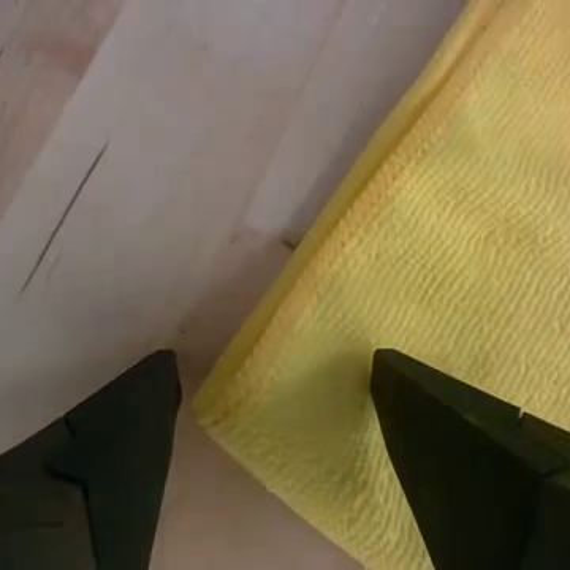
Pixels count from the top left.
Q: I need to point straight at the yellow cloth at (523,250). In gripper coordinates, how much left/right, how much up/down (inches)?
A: Right 2.2 in, then up 0.8 in
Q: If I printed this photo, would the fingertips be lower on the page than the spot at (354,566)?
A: No
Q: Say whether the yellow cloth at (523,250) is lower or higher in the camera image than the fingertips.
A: Higher
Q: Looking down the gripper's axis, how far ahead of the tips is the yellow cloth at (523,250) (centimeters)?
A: 1.9 cm
